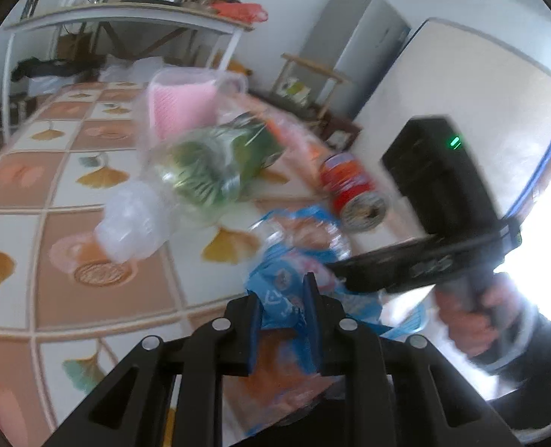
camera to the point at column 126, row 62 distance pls 87.0 cm
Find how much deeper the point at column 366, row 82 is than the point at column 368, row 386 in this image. 159.5 cm
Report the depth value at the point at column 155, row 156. 12.0 cm
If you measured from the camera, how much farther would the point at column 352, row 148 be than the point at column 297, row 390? 166.7 cm
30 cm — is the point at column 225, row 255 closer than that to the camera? yep
